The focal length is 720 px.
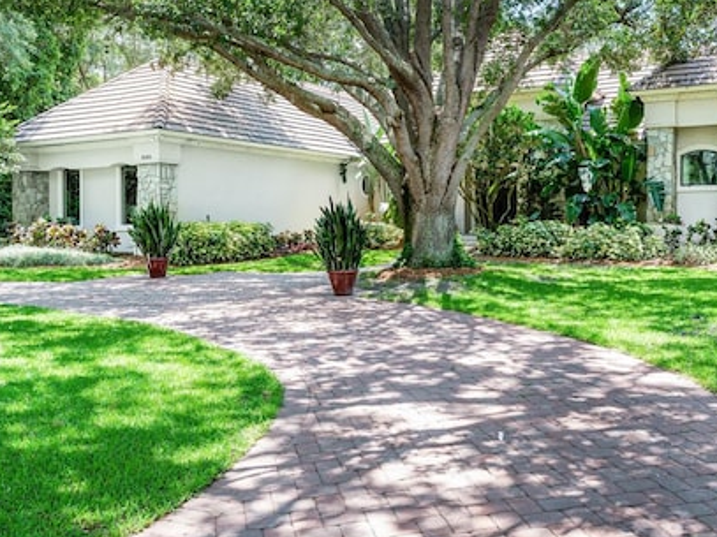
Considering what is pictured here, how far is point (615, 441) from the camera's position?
15.3 ft

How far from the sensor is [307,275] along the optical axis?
14980mm

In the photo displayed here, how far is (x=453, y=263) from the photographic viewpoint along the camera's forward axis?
13800 millimetres

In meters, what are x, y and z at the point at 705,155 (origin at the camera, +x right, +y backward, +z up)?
(9.22, -18.27, 2.98)

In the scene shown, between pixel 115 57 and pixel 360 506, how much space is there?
38.0 meters

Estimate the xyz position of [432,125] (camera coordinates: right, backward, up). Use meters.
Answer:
(1.39, -13.34, 2.67)

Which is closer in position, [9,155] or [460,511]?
[460,511]

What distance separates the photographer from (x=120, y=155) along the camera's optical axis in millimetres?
19159

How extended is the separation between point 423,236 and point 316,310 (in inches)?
164

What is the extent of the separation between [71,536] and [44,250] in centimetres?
1540

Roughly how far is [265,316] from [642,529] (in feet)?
22.8

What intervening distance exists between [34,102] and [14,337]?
1967 centimetres

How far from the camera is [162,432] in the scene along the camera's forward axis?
4.92 meters

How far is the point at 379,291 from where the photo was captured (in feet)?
39.0

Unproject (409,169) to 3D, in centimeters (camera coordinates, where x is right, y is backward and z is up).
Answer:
(97, -1355, 187)

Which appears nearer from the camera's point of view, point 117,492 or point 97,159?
point 117,492

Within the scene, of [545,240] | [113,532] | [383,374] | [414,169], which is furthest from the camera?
[545,240]

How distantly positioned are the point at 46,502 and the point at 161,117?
1546cm

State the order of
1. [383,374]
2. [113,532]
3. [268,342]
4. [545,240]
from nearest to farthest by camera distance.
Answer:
[113,532]
[383,374]
[268,342]
[545,240]

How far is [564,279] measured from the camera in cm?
1294

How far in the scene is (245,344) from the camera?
7984mm

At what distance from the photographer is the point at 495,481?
4.09 m

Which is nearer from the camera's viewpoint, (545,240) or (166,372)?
(166,372)
